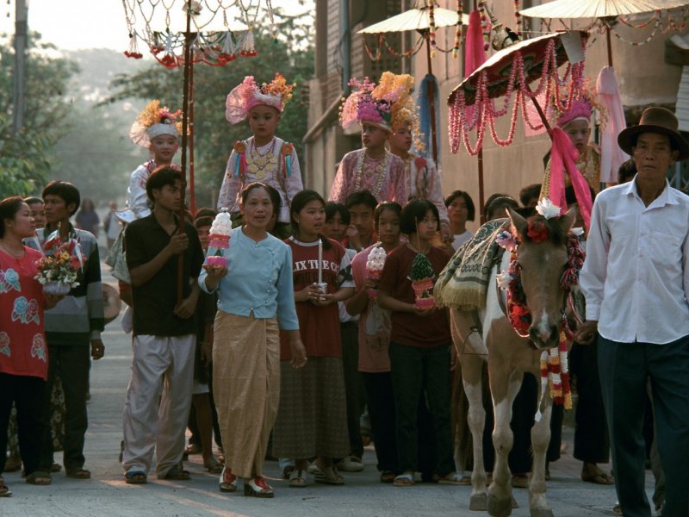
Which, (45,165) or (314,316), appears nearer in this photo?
(314,316)

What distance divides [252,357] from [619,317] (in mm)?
3007

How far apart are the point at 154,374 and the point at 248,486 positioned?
124 cm

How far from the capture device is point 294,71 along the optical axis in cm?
3663

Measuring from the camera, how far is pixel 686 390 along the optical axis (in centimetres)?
734

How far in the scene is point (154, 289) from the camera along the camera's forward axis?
33.8 ft

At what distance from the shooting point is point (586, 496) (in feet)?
31.8

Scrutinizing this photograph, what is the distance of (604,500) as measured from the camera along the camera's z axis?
9.51 meters

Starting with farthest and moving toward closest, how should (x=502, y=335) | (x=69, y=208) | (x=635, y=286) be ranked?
(x=69, y=208) → (x=502, y=335) → (x=635, y=286)

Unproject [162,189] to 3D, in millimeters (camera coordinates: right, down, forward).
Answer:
(-1325, -504, 10400)

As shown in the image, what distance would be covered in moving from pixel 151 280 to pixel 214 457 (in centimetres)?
163

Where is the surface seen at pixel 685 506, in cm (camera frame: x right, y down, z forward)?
(174, 127, 730)

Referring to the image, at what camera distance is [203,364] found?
36.1ft

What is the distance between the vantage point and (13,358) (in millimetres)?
9922

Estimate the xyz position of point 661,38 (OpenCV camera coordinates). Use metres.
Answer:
(2.66, -1.85, 11.96)

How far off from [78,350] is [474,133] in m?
7.87

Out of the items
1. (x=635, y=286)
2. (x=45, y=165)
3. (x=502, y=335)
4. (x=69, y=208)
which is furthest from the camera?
(x=45, y=165)

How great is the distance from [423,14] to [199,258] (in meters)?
4.10

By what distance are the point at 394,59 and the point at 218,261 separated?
16.6m

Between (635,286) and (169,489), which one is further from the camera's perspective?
(169,489)

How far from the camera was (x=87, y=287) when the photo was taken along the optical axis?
427 inches

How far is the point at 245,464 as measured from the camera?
31.3ft

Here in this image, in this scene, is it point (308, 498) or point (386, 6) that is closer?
point (308, 498)
